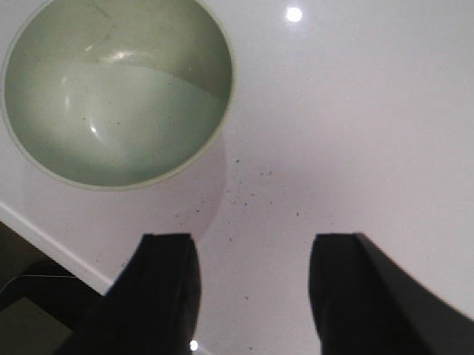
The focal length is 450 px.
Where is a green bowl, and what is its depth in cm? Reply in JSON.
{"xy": [116, 85], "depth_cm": 30.5}
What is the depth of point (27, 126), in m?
0.26
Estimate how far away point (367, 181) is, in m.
0.30
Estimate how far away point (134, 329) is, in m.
0.08
